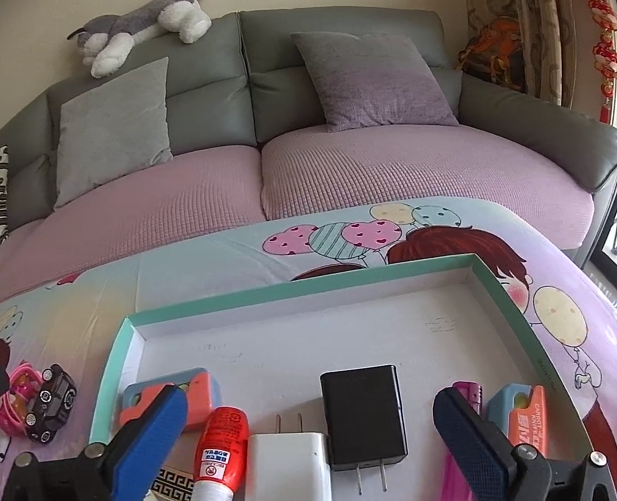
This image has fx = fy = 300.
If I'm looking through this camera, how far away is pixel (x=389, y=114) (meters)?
0.726 meters
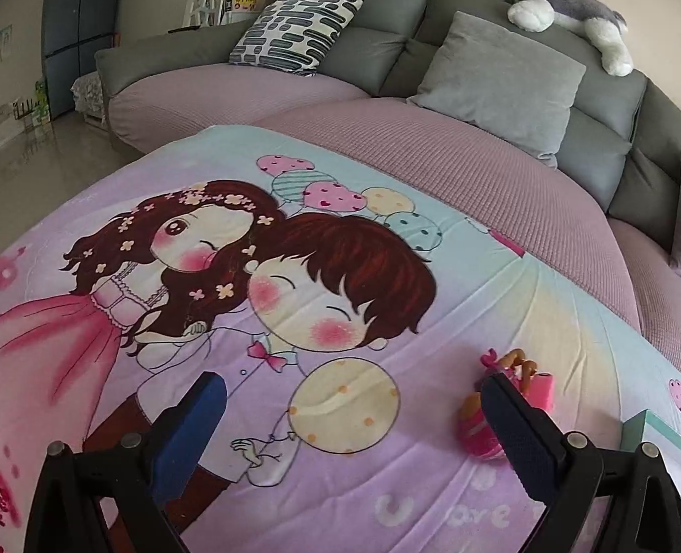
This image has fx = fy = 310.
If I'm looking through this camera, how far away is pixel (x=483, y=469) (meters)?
0.148 meters
